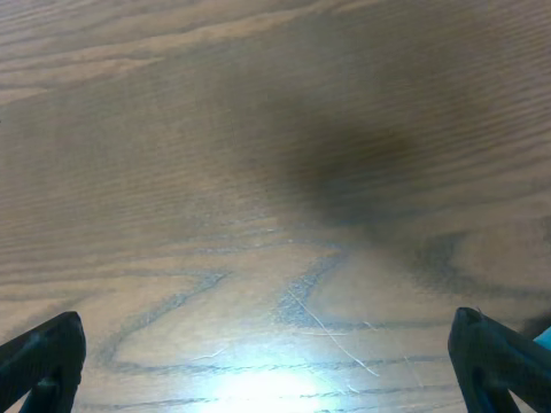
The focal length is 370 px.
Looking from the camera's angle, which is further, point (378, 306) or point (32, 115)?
point (32, 115)

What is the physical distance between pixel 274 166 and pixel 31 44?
25.7 centimetres

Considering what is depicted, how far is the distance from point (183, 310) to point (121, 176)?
115 mm

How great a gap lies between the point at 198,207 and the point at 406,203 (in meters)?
0.146

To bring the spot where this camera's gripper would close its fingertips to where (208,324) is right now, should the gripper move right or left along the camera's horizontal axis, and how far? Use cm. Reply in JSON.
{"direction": "left", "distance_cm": 4.3}

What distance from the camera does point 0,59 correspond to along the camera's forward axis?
329mm

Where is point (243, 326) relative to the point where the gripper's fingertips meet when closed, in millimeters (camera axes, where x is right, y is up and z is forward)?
(-18, -47, 157)

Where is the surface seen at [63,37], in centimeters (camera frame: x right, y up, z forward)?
(-18.8, 15.1, 32.2)

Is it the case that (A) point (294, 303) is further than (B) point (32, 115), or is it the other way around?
(B) point (32, 115)

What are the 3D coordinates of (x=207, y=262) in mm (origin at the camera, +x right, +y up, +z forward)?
(-49, -39, 264)

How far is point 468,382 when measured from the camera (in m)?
0.089

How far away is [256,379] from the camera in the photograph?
24.4 centimetres

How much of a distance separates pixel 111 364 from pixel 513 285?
0.272 metres

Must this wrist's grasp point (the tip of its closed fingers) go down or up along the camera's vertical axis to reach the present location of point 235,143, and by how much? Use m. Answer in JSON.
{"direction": "up", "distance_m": 0.081}

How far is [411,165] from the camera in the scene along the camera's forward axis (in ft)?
0.835

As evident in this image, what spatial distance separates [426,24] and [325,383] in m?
0.259

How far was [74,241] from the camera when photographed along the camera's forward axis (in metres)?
0.284

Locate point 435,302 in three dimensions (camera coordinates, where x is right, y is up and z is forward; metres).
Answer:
(0.100, -0.060, 0.236)

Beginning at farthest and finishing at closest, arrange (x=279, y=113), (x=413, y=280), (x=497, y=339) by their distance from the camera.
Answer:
1. (x=279, y=113)
2. (x=413, y=280)
3. (x=497, y=339)

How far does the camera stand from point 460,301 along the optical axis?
23.4 centimetres

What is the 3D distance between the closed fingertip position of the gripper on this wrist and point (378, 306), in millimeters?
164

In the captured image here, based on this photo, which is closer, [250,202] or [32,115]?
[250,202]

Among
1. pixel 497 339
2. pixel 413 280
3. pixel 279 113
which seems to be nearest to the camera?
pixel 497 339

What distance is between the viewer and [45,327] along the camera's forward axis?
8.1cm

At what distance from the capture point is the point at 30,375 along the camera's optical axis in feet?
0.239

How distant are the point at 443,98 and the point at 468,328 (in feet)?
0.694

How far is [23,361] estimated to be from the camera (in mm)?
71
